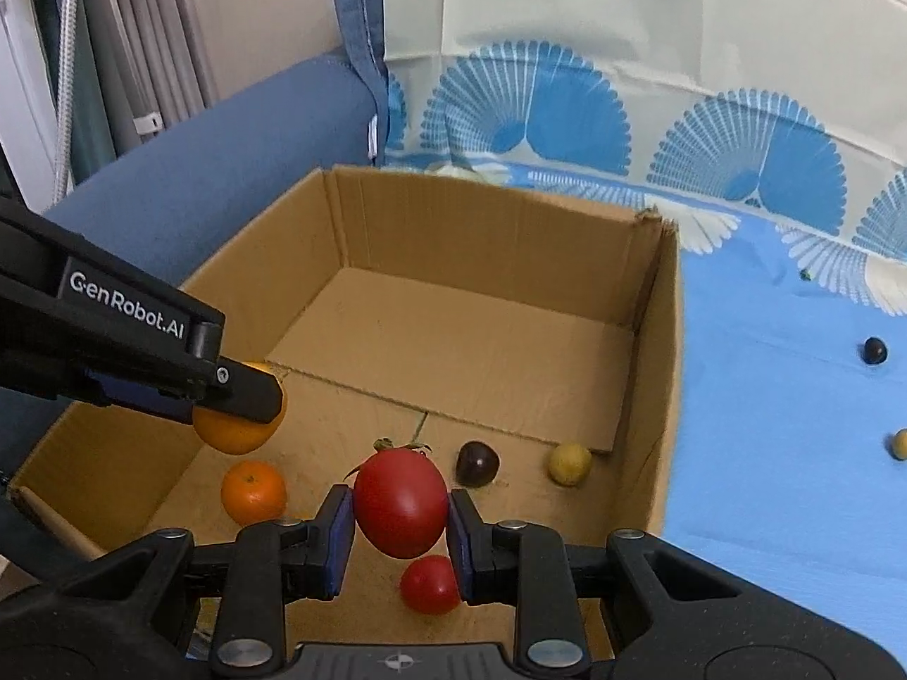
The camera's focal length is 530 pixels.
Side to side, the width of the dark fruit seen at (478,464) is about 2.6 cm.
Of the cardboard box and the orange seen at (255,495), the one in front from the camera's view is the orange.
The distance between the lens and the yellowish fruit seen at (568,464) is 29.1 cm.
